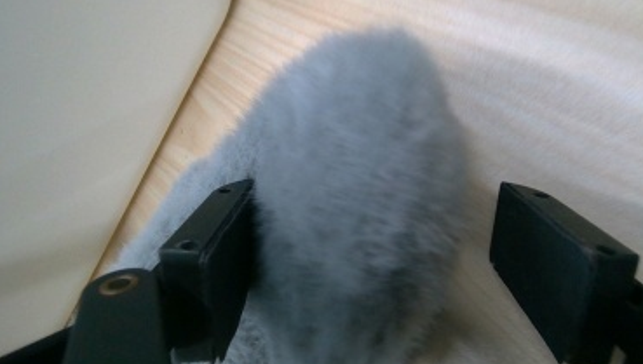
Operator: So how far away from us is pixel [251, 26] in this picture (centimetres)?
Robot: 18.9 centimetres.
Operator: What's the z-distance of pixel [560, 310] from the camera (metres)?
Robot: Estimated at 0.066 metres.
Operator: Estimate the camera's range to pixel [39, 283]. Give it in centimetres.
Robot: Looks like 19.5 centimetres.
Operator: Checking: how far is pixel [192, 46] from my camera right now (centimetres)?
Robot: That's 18.8 centimetres.
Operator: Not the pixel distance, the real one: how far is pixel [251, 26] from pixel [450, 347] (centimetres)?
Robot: Best guess: 16.6 centimetres.
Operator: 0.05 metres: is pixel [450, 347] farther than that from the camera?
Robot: yes
